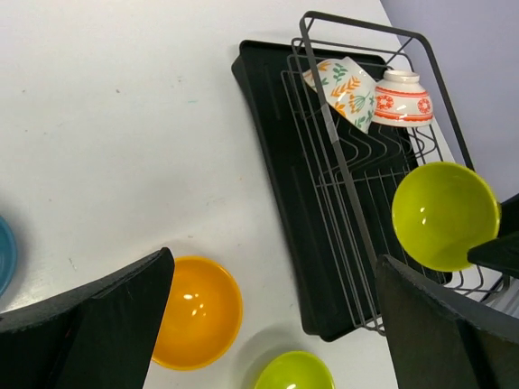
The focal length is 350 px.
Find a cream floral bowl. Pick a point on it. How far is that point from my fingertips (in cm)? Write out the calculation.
Where the fingertips would meet: at (273, 261), depth ≈ 14.9 cm
Cream floral bowl: at (347, 86), depth ≈ 42.1 cm
Ahead = object depth − fingertip depth = 42.1 − 14.9 = 27.2 cm
Right of the fingertips ≈ 7.8 cm
Down from the fingertips ≈ -17.6 cm
Distance = √(ahead² + right² + down²) = √(27.2² + 7.8² + (-17.6)²) = 33.3 cm
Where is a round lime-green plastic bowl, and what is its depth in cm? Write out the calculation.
Pixel: (446, 208)
Edge pixels: (408, 252), (479, 176)
Span in the image = √((479 − 408)² + (252 − 176)²) = 104 px
Real span ≈ 10.6 cm
Distance = focal length × real span ÷ span in the image = 350 × 10.6 ÷ 104 = 35.7 cm
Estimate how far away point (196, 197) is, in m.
0.443
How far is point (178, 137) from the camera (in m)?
0.448
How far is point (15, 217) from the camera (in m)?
0.341
